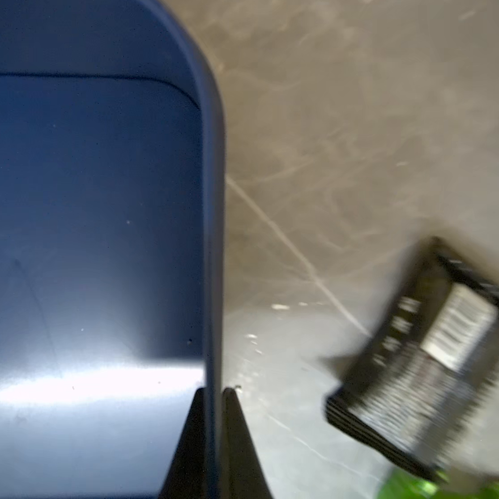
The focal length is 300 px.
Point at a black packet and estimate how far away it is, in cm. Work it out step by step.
Position in the image: (455, 328)
Endpoints: (373, 448), (491, 281)
Span in pixels = √((491 − 373)² + (448 − 281)²) = 204 px
Real span ≈ 7.4 cm
Distance = focal length × real span ÷ span in pixels = 300 × 7.4 ÷ 204 = 10.9 cm
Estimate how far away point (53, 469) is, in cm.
13.7
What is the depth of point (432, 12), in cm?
11.2
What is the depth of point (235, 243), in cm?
12.6
